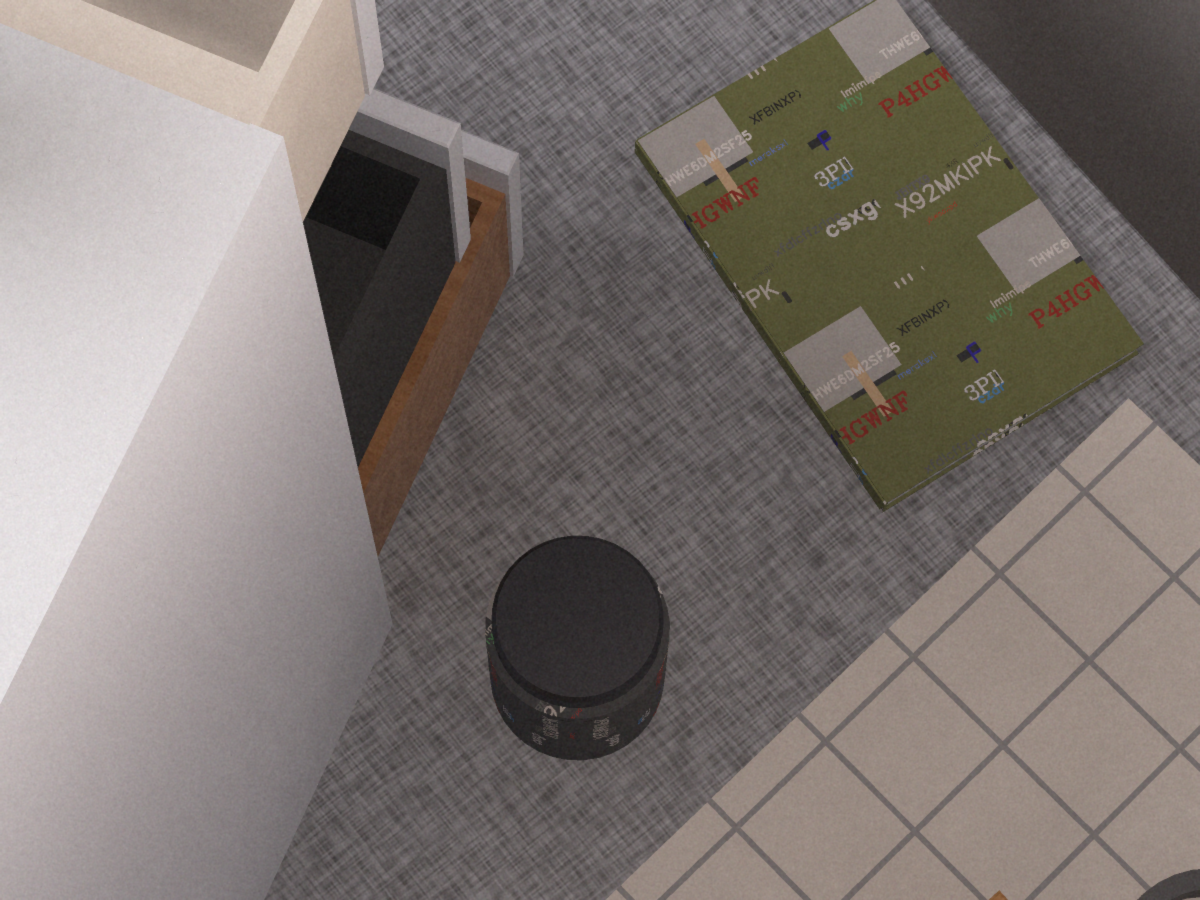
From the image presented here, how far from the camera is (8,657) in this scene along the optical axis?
91.6 centimetres

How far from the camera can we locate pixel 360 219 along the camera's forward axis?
1.399m

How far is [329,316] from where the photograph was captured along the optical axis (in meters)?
1.414

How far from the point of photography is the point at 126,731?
3.546ft

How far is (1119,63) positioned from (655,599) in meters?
0.797

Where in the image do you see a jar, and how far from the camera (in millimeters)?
(577,647), 1416 millimeters

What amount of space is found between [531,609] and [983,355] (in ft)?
0.937

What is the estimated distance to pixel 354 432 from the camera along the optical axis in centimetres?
135.7

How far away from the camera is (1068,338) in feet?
5.143

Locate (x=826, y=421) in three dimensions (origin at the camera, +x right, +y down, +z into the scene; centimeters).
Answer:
(11.0, -1.4, 155.7)

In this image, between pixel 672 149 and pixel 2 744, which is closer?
pixel 2 744

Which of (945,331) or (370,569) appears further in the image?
(945,331)

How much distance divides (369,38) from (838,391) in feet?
1.699

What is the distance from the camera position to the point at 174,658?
1.107m

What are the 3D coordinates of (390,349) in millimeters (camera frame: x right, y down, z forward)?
(-89, -43, 1360)

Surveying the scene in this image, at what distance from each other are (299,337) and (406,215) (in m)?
0.228

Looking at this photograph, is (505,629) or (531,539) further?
(531,539)

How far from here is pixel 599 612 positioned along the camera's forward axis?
142.1 cm
